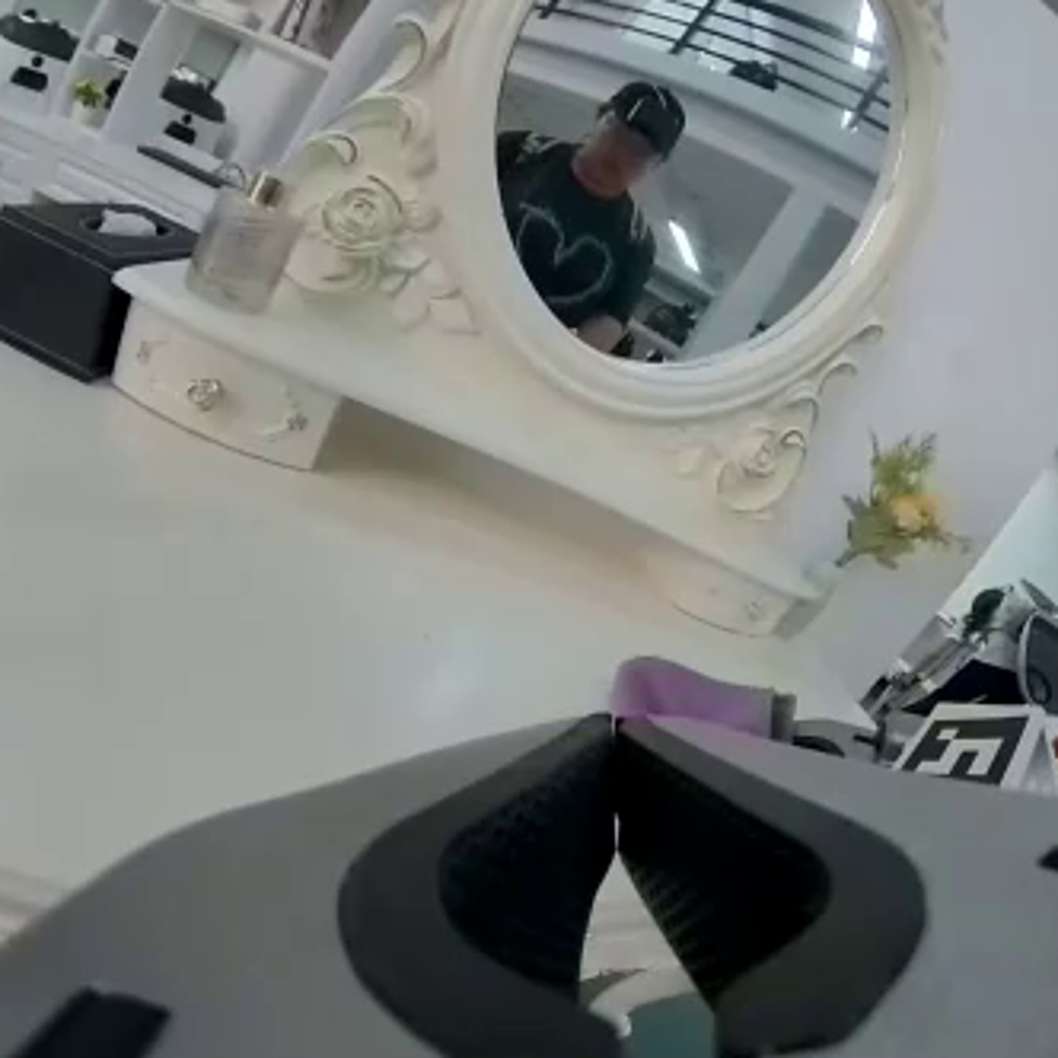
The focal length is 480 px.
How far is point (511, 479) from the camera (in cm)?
51.4
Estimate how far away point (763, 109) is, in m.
2.624
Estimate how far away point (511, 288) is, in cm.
41.6
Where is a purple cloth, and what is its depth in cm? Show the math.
Position in the image: (648, 689)
Endpoints: (612, 685), (774, 704)
Apparent span = sqrt((774 - 612)^2 + (704 - 685)^2) = 163 px
Real span ≈ 10.7 cm
Depth = focal length * real span / apparent span = 480 * 10.7 / 163 = 31.5 cm
